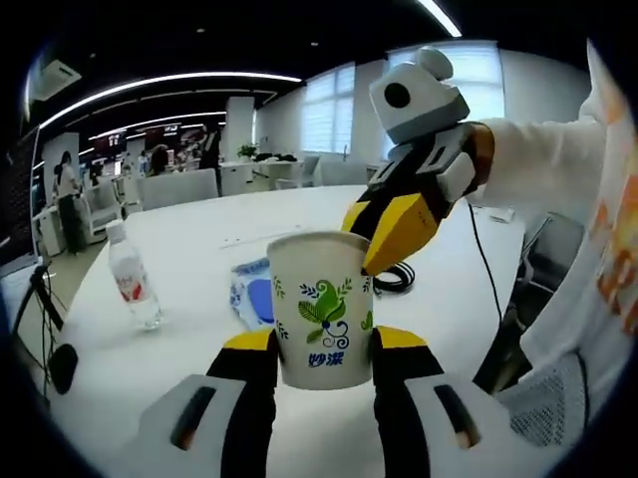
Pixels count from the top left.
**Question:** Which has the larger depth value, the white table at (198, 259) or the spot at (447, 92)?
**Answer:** the white table at (198, 259)

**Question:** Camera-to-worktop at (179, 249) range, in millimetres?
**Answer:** 478 millimetres

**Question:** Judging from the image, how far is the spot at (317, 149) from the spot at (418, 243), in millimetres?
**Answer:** 4269 millimetres

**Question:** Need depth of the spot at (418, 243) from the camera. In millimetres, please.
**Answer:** 109 millimetres

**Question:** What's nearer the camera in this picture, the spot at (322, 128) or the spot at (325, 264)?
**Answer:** the spot at (325, 264)

